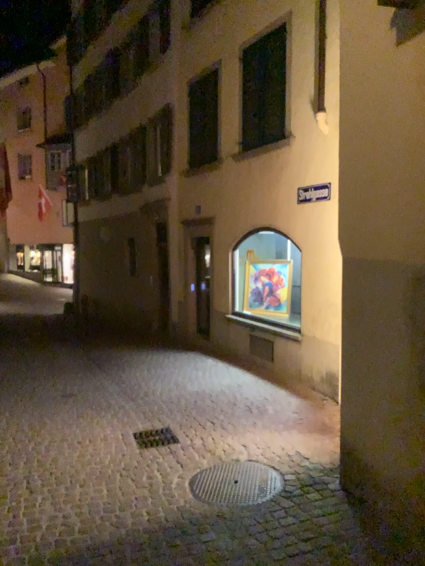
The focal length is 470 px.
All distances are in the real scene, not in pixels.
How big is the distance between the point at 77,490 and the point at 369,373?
2.28 metres

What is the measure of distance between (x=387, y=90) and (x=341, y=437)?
2.39 metres

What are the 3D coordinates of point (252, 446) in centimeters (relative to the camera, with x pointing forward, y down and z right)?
(431, 155, 37)

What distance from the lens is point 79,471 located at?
3.85m

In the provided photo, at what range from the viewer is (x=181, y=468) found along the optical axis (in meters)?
3.89

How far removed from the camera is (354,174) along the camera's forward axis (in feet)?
10.6

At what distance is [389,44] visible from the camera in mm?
2824

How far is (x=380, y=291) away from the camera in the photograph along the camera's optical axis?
3008 mm

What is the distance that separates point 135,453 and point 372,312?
247 centimetres

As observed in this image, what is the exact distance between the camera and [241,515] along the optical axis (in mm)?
3148

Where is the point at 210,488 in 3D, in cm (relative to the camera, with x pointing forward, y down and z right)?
(353, 158, -1)

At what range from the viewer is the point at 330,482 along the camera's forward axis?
3.52 meters

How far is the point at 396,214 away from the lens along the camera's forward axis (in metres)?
2.83

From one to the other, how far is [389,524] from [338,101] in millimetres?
2774

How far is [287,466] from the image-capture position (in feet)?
12.7

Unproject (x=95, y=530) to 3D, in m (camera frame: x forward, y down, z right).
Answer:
(2.99, 1.60, -0.73)
